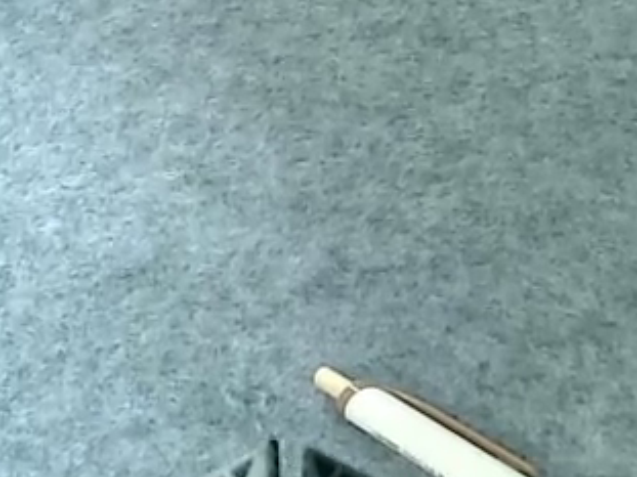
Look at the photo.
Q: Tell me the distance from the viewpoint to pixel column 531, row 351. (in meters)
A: 0.206 meters
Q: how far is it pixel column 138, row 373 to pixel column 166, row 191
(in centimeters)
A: 5.7 centimeters
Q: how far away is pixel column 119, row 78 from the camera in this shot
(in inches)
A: 11.6 inches
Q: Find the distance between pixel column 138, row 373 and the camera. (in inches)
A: 9.0 inches
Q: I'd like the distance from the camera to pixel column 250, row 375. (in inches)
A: 8.7 inches
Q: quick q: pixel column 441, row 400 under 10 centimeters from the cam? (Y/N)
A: N
